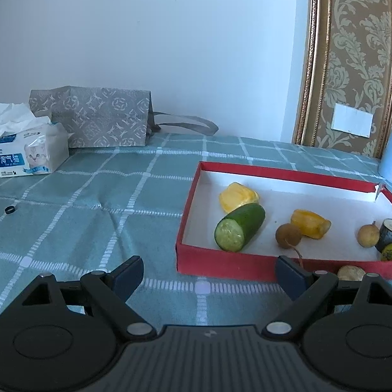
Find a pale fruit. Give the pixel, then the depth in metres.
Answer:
(350, 272), 0.160 metres

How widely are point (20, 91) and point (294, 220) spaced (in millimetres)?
1003

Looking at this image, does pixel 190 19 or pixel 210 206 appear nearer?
pixel 210 206

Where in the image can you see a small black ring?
(10, 209)

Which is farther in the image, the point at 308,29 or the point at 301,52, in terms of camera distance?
the point at 301,52

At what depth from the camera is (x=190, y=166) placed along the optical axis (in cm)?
41.4

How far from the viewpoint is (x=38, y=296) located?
0.075 m

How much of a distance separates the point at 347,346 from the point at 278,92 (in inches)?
31.10

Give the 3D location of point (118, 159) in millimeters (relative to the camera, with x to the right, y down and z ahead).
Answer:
(-144, -69, 424)

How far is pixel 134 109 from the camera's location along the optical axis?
45.5cm

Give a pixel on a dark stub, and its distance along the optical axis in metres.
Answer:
[389, 233], 0.208 metres

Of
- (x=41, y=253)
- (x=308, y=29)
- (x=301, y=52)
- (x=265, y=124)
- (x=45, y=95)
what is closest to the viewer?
(x=41, y=253)

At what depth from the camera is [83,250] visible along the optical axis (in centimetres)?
21.1

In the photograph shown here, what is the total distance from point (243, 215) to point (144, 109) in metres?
0.340

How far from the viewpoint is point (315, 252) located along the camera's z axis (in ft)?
0.739

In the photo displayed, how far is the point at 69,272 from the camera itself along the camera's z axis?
0.184m

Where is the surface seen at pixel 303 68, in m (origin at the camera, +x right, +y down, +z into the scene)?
(0.312, -0.381, 0.579)

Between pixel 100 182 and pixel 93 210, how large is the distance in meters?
0.079

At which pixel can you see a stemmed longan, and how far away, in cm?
(288,234), 22.1 cm

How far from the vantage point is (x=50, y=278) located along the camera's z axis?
0.085 metres

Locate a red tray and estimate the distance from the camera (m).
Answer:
[291,177], 0.337 m

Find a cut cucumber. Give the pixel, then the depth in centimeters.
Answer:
[240,227], 20.9 centimeters

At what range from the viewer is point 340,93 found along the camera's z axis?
0.605 m
